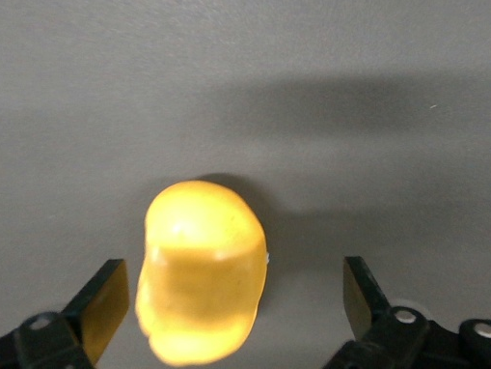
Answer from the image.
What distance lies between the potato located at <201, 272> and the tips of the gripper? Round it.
2 cm
